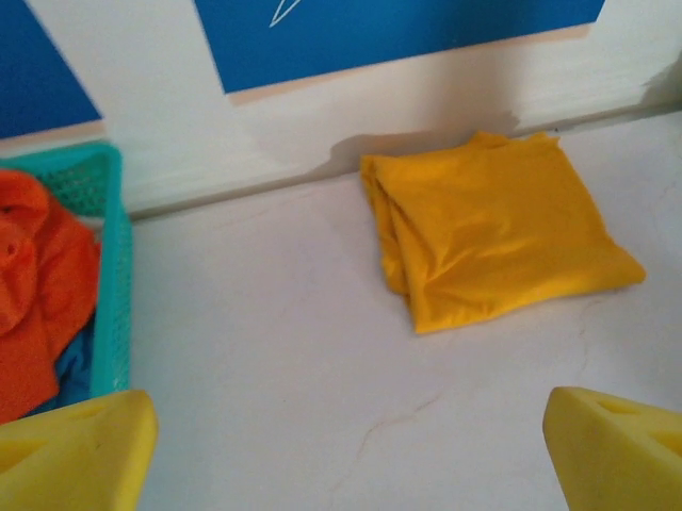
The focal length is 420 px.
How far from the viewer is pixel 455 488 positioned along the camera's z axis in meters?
0.333

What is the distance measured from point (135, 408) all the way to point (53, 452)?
22 millimetres

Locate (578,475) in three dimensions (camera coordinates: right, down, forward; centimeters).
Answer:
(4.7, 4.3, 8.2)

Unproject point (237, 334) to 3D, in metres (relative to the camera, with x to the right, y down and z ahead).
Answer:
(-0.105, 0.080, 0.419)

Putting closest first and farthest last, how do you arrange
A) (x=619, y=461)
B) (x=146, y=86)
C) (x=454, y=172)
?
(x=619, y=461) → (x=146, y=86) → (x=454, y=172)

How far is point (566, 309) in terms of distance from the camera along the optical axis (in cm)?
41.1

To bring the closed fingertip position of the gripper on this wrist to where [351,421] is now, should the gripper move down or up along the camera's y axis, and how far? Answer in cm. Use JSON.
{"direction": "down", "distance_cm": 11.1}

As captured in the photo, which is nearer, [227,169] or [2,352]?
[2,352]

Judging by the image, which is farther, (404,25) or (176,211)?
(176,211)

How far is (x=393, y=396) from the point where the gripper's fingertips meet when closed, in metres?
0.301

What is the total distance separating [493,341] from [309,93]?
1.040 feet

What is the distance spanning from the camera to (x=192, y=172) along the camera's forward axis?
497 mm

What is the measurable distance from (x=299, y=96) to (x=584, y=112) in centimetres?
39.4

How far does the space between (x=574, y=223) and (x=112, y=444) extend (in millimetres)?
477

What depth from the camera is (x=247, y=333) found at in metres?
0.418

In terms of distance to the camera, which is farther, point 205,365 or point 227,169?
point 227,169

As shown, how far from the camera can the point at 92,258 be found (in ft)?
1.290

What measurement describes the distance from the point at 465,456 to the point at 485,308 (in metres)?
0.134

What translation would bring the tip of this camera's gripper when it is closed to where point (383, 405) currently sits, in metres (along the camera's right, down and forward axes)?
(0.035, 0.099, 0.279)

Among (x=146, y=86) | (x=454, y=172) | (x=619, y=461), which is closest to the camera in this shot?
(x=619, y=461)

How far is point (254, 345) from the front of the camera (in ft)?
1.350

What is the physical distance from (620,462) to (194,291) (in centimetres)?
43.2

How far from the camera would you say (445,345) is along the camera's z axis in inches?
15.72

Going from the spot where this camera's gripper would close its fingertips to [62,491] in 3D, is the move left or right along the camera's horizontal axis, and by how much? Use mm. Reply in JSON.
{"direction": "left", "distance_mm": 46}

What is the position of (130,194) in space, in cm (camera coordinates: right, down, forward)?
(-25.3, -7.3, 49.8)

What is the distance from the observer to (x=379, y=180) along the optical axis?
463 millimetres

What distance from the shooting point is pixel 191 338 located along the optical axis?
0.420m
